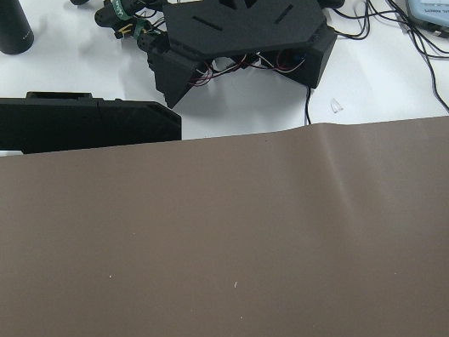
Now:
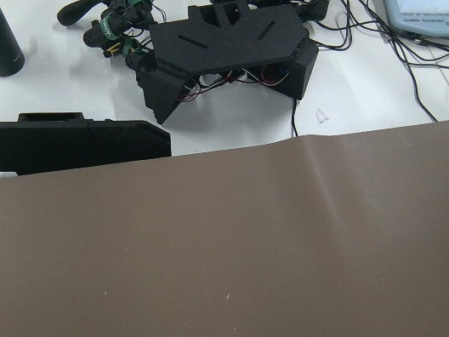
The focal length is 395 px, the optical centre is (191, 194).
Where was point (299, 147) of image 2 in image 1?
[313, 135]
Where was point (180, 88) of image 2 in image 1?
[193, 71]
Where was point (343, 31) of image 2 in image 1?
[361, 20]
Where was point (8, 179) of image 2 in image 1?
[14, 158]
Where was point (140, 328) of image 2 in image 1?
[144, 314]
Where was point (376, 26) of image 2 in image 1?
[395, 16]
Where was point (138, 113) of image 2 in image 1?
[148, 96]
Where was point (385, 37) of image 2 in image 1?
[404, 28]
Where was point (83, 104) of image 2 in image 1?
[92, 85]
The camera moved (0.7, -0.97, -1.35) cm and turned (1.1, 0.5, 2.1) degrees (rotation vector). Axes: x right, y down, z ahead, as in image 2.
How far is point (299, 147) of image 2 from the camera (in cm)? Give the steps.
Match in image 1: (313, 135)
Lens distortion: small
With the camera's turn undone = (313, 135) rotated by (-1.1, -0.5, -2.1) degrees = (307, 139)
Shift in x = 307 - 299 = 8 px, too small to triangulate
Depth ~ 55.6 cm
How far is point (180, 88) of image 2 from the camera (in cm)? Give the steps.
Match in image 1: (193, 71)
Lens distortion: small
With the camera's turn undone = (193, 71) rotated by (-1.1, -0.5, -2.1) degrees = (185, 79)
Shift in y = 79 - 88 = -9 px, too small to triangulate
Depth ~ 58.7 cm
